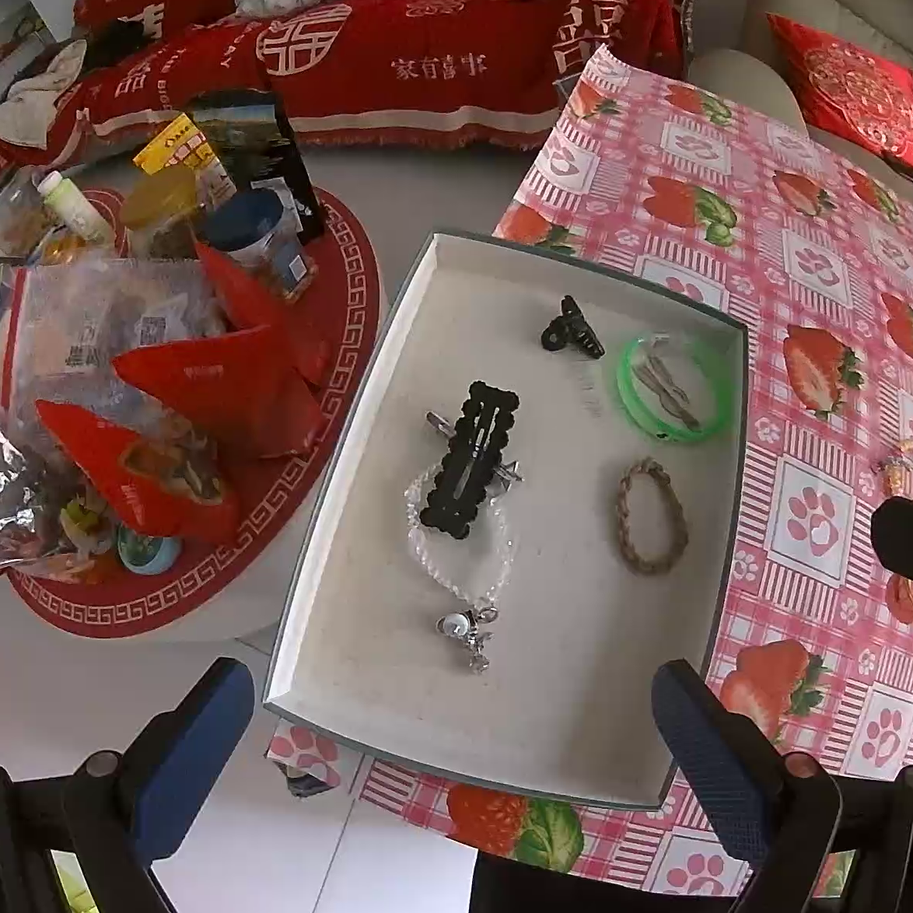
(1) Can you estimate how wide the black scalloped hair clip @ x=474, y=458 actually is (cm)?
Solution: 2.8 centimetres.
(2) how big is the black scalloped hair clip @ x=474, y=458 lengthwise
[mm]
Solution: 80 millimetres.
